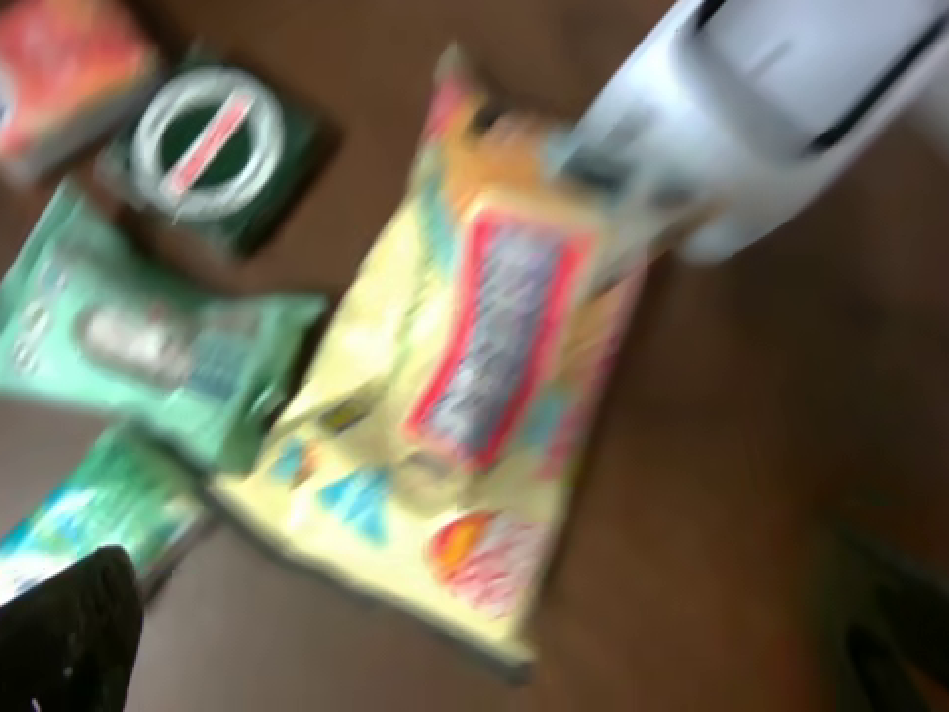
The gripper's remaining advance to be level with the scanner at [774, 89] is 184 mm.
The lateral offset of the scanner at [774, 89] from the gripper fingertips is 118 mm to the right.
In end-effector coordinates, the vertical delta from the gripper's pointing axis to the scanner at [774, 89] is 62 mm up.
